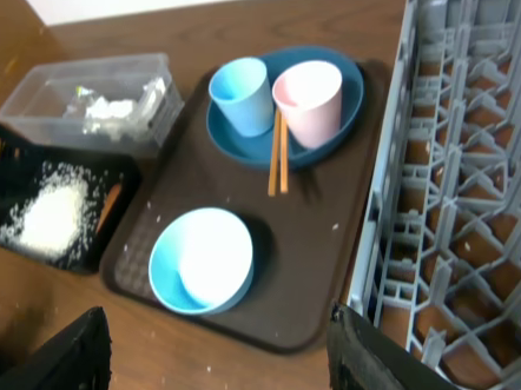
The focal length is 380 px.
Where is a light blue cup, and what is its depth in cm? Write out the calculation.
Pixel: (249, 70)
Opposite edges: (234, 60), (249, 137)
Span in the image = sqrt((249 - 234)^2 + (137 - 60)^2) = 78 px
Actual span: about 10.2 cm
Depth = focal length * actual span / span in the image = 380 * 10.2 / 78 = 49.7 cm
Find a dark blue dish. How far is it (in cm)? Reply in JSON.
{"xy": [249, 150], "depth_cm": 52.1}
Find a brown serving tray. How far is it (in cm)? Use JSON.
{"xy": [303, 223], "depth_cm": 43.6}
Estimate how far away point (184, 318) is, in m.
0.433
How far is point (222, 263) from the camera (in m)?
0.444
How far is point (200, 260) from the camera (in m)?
0.458
